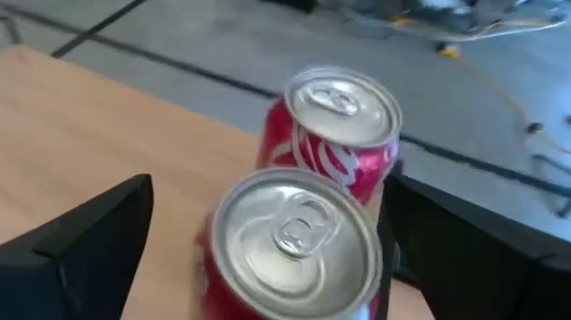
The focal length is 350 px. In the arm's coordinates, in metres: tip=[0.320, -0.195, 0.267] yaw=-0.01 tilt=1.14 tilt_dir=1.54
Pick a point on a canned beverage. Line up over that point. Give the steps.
Canned beverage: at (334, 116)
Where the gripper would land: (267, 203)
Error right in the picture ≈ 0.033 m
Error up in the picture ≈ 0.047 m
Picture right, in the arm's axes = (cos(yaw), sin(yaw)) = (cos(-0.01), sin(-0.01)) = (1.000, -0.010)
Picture up, in the arm's axes = (-sin(yaw), cos(yaw)) = (0.010, 1.000)
Move = error right * picture right + error up * picture up = 0.033 * (1.000, -0.010) + 0.047 * (0.010, 1.000) = (0.033, 0.047) m
New position = tip + move = (0.320, -0.195) + (0.033, 0.047) = (0.353, -0.148) m
Length of the move = sqrt(0.033^2 + 0.047^2) = 0.057 m
Lined up already (within 0.02 m)? 0.057 >= 0.02, so no
